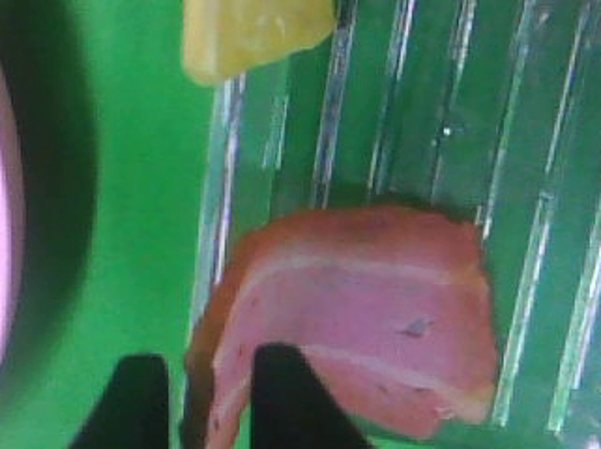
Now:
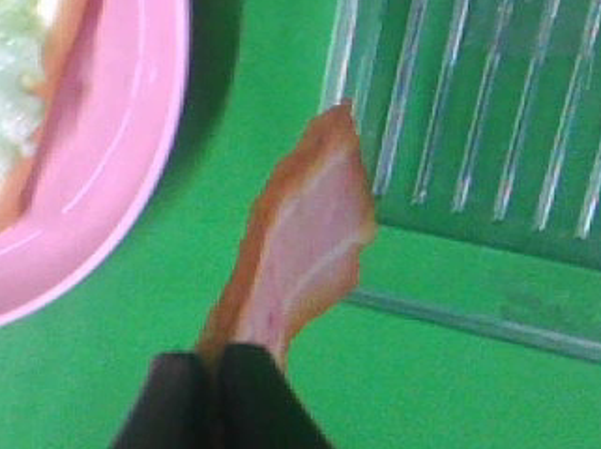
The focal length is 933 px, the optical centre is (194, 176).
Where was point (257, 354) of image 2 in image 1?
on the gripper
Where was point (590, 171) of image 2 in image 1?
[566, 346]
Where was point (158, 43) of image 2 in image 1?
out of view
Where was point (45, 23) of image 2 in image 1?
out of view
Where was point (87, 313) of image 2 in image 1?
out of view
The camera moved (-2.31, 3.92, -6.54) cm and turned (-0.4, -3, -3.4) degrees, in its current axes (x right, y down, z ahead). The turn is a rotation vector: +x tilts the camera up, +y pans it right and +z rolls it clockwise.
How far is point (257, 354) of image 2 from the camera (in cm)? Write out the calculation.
Same point in image 1: it moves with the camera, so can't triangulate
Estimated depth ≈ 11.6 cm
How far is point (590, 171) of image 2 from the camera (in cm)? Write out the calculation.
Same point in image 1: (566, 346)
Lens distortion: small
Corrected for the turn = (566, 346) rotated by (0.4, 3, 3.4) degrees = (612, 367)
Disparity in y = 367 − 171 = 196 px
Pixels from centre = 367 − 176 = 191 px
Depth = (focal length × move down − pixels from centre × move ahead) / disparity = (933 × 3.92 − 191 × (-6.54)) / 196 = (3657.36 − (-1249.14)) / 196 = 4906.5 / 196 = 25.0 cm
